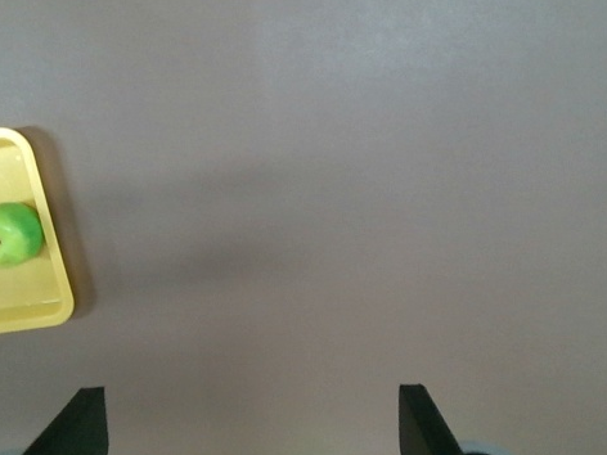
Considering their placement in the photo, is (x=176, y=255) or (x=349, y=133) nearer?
(x=349, y=133)

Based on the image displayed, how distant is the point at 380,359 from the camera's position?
0.690 metres

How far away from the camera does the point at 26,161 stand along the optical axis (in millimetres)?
599

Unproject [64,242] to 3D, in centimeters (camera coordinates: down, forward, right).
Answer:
(2.0, 65.7, -32.1)

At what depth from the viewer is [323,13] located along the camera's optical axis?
0.572 metres

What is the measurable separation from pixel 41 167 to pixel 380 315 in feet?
1.591

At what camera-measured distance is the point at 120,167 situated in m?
0.627

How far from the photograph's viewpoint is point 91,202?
0.641 meters

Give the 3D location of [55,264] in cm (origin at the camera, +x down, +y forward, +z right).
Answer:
(4.7, 62.8, -31.9)

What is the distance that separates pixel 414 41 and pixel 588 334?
0.446 metres

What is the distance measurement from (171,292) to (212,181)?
0.165 meters

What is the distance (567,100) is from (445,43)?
0.161 metres

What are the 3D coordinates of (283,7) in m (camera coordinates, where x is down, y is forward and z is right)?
(-0.257, 0.570, -0.023)

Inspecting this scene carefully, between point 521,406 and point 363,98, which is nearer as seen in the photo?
point 363,98

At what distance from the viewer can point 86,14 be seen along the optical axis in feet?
1.896

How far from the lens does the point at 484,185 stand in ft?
2.038

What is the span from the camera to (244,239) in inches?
25.56

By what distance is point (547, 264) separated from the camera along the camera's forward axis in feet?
2.122

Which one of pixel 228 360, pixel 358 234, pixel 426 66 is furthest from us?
pixel 228 360

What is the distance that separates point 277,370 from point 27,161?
427 millimetres

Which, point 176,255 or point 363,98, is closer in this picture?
point 363,98

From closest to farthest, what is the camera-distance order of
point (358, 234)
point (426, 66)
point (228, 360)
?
1. point (426, 66)
2. point (358, 234)
3. point (228, 360)

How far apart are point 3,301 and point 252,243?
36.6 centimetres
